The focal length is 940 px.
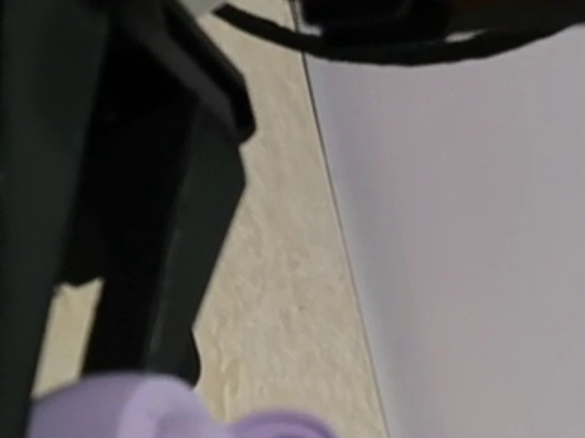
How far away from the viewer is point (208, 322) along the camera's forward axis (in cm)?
59.0

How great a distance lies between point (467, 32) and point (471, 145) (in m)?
0.678

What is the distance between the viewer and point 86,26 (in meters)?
0.122

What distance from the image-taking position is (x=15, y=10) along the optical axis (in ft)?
0.361

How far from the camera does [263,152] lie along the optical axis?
0.728 meters

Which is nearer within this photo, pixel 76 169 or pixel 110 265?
pixel 76 169

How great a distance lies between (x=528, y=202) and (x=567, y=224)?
38mm

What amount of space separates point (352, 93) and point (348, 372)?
27.8 cm

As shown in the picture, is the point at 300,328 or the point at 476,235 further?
the point at 476,235

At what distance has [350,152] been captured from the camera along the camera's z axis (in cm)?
86.0

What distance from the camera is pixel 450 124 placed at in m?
0.813

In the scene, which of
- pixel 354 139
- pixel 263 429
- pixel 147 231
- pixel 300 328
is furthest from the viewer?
pixel 354 139

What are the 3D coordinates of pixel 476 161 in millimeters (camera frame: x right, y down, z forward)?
(157, -49, 794)

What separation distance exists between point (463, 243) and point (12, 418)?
0.704m

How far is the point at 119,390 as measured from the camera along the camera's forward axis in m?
0.107

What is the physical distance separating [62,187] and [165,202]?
0.091 feet

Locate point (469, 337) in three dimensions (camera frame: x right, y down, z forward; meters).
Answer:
(0.145, 0.098, 0.768)

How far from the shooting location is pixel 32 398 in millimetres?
109

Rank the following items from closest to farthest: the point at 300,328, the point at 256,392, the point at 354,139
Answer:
1. the point at 256,392
2. the point at 300,328
3. the point at 354,139

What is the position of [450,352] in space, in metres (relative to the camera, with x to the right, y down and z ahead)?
(0.131, 0.110, 0.773)

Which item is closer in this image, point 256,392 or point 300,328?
point 256,392

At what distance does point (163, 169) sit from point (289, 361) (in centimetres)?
52.4

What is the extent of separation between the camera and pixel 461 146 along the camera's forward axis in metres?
0.804
